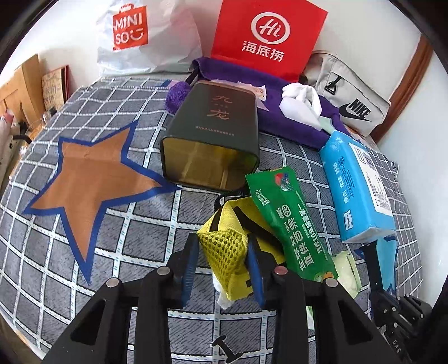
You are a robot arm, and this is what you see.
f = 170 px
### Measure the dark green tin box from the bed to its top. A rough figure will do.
61mm

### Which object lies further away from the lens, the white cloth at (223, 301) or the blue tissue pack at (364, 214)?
the blue tissue pack

